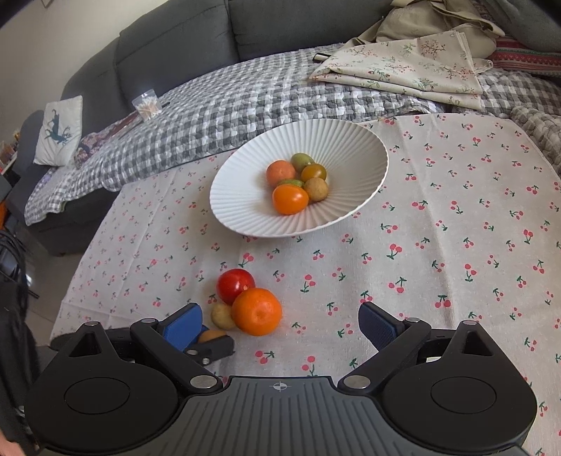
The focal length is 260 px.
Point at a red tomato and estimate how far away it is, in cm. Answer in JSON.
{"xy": [235, 285], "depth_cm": 23.4}
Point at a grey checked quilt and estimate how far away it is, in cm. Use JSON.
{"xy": [228, 101], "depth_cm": 45.3}
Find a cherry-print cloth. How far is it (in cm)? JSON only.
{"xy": [438, 228], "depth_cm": 22.8}
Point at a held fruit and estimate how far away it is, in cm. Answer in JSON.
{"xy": [211, 335], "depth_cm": 20.6}
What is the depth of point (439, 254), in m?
0.212
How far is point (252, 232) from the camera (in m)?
0.249
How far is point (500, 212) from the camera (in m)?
0.205
